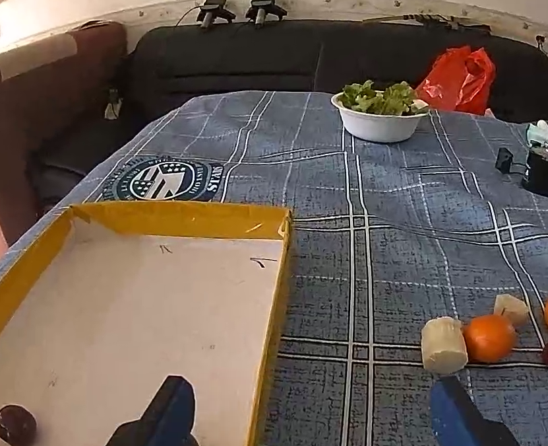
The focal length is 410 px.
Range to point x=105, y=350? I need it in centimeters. 27
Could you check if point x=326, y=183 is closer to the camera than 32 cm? No.
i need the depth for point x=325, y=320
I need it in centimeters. 29
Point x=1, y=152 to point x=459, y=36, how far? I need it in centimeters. 176
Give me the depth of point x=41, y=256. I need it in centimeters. 33
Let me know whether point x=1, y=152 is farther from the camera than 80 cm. Yes.
